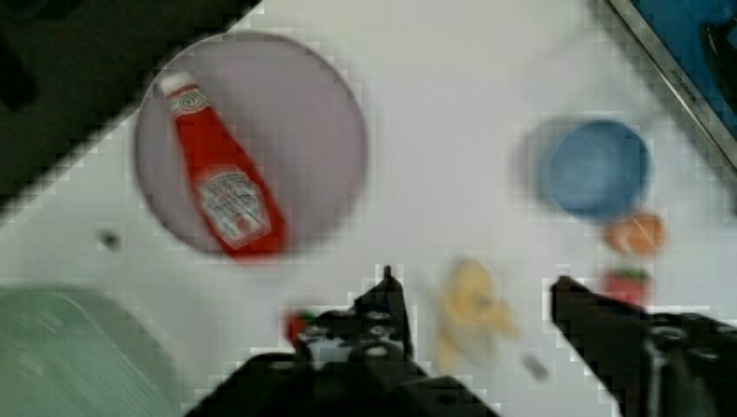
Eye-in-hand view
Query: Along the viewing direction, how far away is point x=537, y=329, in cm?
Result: I'd say 61.8 cm.
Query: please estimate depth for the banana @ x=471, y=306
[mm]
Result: Maybe 616 mm.
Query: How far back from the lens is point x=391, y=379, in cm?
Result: Estimated at 9.7 cm.
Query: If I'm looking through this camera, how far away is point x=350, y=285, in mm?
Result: Close to 610 mm.
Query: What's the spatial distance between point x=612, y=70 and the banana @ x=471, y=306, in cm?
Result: That's roughly 31.3 cm.
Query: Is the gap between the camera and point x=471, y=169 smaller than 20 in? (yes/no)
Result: no
